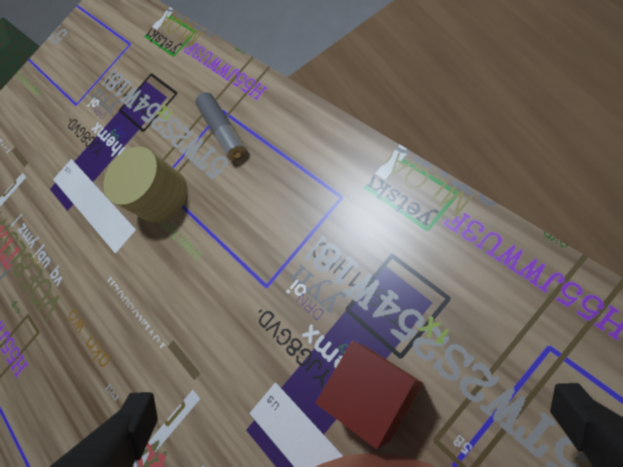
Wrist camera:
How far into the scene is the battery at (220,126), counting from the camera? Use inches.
roughly 8.9 in

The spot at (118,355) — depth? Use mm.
roughly 213 mm

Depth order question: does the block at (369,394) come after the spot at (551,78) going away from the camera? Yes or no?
no

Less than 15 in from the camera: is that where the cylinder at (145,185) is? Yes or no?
yes

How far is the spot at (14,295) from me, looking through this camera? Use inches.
roughly 9.8 in

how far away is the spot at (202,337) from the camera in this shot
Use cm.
roughly 20.2 cm

